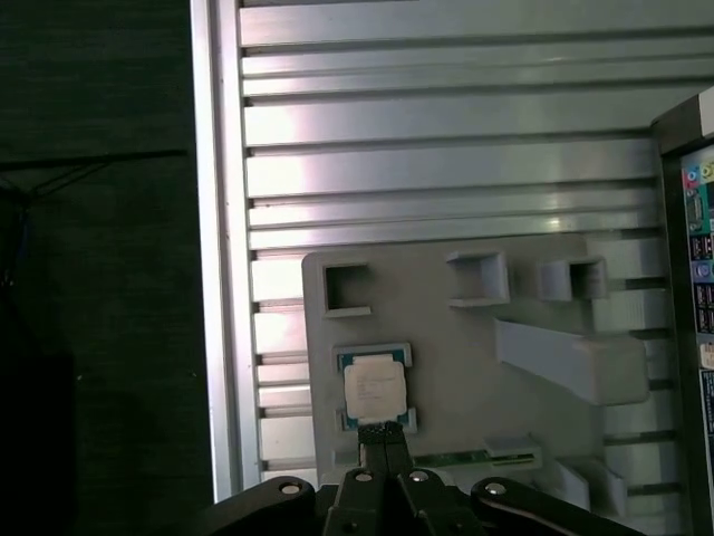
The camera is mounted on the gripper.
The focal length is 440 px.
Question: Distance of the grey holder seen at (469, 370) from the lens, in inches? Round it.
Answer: 13 in

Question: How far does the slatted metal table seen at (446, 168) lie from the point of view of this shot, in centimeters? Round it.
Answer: 34 cm

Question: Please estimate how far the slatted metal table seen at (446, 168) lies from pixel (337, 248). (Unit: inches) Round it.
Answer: 4 in

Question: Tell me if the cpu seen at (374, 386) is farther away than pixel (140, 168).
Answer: Nope

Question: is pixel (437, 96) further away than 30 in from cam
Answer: Nope

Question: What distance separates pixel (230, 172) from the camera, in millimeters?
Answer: 341 mm

